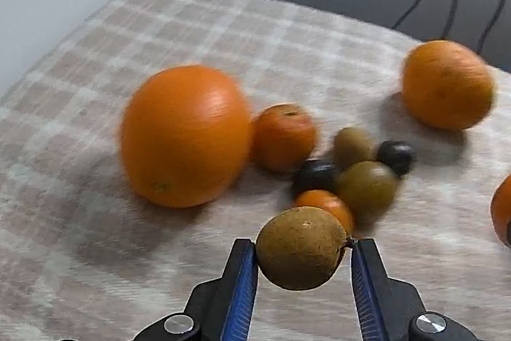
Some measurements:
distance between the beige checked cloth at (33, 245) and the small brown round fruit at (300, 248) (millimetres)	132
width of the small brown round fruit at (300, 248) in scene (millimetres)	25
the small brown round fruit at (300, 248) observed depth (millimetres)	108
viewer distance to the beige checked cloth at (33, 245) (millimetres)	146
